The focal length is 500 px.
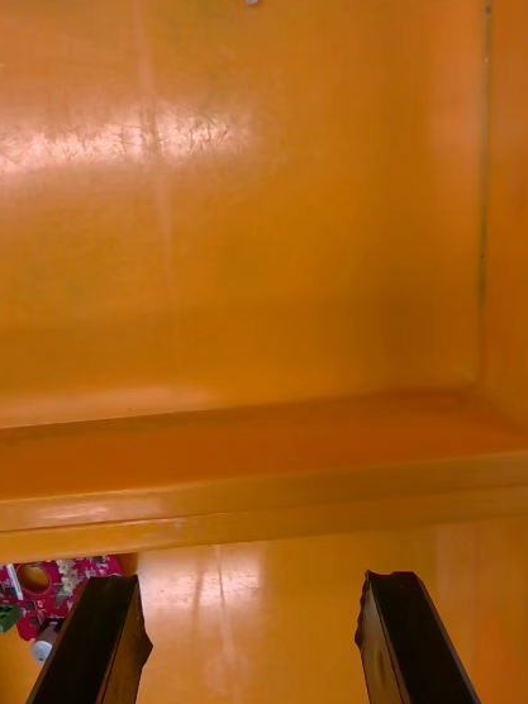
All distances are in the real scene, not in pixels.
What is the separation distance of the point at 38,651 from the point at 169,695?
91 millimetres

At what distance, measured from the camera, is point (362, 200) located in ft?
0.769

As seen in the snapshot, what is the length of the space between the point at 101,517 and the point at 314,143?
18.7 cm

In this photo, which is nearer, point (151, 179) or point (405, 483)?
point (405, 483)

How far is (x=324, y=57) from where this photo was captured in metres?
0.218

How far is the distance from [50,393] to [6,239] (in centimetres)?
7.8

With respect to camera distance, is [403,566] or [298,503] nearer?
[298,503]

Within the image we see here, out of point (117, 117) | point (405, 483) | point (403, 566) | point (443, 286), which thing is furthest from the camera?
point (403, 566)

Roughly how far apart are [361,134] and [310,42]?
0.147ft

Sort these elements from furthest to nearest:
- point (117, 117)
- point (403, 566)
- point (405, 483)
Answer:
point (403, 566) → point (117, 117) → point (405, 483)

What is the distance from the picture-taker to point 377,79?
221 mm

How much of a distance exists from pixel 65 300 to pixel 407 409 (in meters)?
0.174

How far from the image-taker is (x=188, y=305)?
0.244m

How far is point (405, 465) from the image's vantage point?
0.651 feet

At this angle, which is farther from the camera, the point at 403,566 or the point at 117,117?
the point at 403,566

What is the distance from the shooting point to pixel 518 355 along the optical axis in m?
0.225

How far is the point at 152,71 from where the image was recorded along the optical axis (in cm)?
21.7

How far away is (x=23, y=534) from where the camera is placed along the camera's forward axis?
201 mm

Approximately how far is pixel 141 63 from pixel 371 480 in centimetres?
20.3

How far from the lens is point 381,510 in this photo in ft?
0.666

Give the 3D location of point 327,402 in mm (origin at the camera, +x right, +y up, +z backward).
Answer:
(33, -26, -257)

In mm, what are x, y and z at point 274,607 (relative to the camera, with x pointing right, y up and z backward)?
(6, -150, -290)

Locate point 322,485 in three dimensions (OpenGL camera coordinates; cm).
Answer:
(2.3, -5.4, -19.9)
